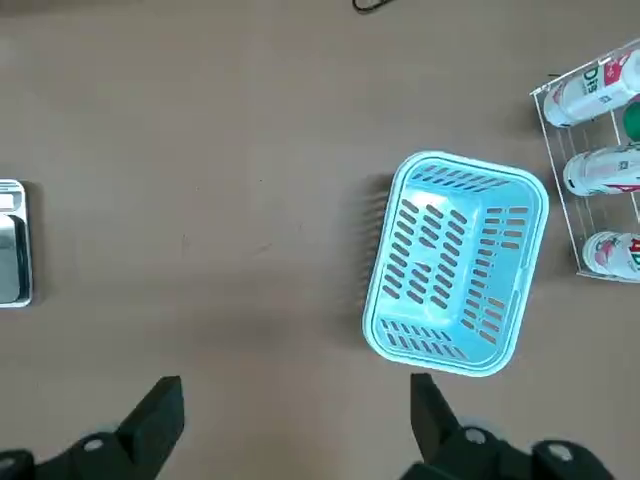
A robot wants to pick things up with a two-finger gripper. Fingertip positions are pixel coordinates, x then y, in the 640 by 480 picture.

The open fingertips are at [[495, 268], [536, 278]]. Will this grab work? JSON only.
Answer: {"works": true}

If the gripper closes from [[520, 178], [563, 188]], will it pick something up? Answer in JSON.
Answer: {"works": false, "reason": "finger_hits_object"}

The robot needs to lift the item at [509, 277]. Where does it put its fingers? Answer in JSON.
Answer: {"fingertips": [[369, 247], [392, 252]]}

